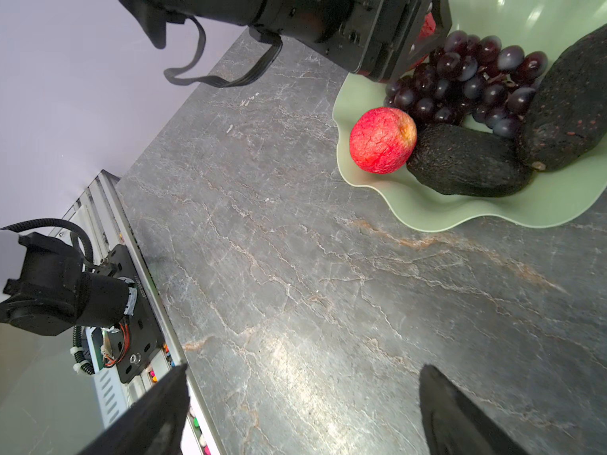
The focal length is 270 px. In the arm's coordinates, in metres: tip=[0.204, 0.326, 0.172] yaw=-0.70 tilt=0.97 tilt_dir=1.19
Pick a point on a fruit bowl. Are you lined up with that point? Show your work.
Fruit bowl: at (545, 25)
Going straight down, the gripper lands at: (379, 367)
Error right in the picture ≈ 0.177 m
Error up in the picture ≈ 0.243 m
Picture right, in the arm's axes = (cos(yaw), sin(yaw)) = (cos(-0.70), sin(-0.70)) = (0.765, -0.644)
Picture up, in the arm's axes = (-sin(yaw), cos(yaw)) = (0.644, 0.765)
Move = error right · picture right + error up · picture up = 0.177 · (0.765, -0.644) + 0.243 · (0.644, 0.765) = (0.292, 0.072) m
New position = tip + move = (0.204, 0.326) + (0.292, 0.072) = (0.496, 0.398) m
Distance to move = √(0.292² + 0.072²) = 0.301 m
Lined up (within 0.02 m)? 0.301 ≥ 0.02, so no
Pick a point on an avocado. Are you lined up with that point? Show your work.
Avocado: at (461, 160)
Going straight down, the gripper lands at: (379, 367)
Error right in the picture ≈ 0.090 m
Error up in the picture ≈ 0.138 m
Picture right, in the arm's axes = (cos(yaw), sin(yaw)) = (cos(-0.70), sin(-0.70)) = (0.765, -0.644)
Picture up, in the arm's axes = (-sin(yaw), cos(yaw)) = (0.644, 0.765)
Move = error right · picture right + error up · picture up = 0.090 · (0.765, -0.644) + 0.138 · (0.644, 0.765) = (0.158, 0.048) m
New position = tip + move = (0.204, 0.326) + (0.158, 0.048) = (0.362, 0.374) m
Distance to move = √(0.158² + 0.048²) = 0.165 m
Lined up (within 0.02 m)? 0.165 ≥ 0.02, so no
